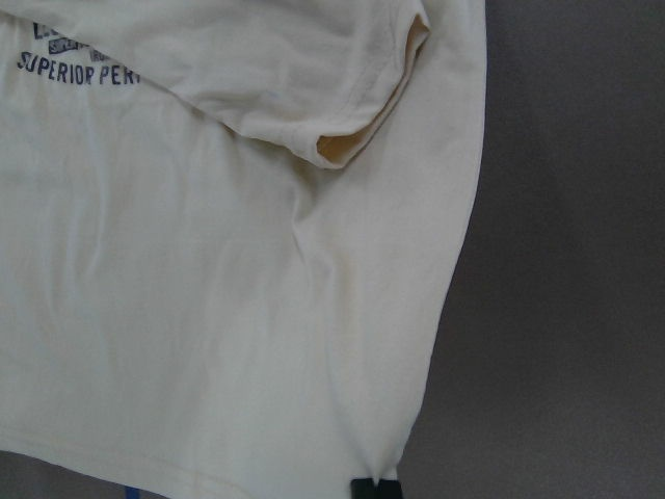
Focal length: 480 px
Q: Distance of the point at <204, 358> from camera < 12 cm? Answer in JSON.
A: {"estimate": false}
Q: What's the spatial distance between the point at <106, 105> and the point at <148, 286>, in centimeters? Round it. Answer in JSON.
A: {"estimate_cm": 10}
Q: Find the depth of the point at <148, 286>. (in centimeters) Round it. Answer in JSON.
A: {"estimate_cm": 27}
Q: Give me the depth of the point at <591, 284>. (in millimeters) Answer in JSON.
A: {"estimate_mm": 211}
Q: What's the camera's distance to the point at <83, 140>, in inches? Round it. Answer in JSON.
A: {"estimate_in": 11}
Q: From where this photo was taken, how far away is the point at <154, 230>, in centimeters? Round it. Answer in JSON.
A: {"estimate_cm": 26}
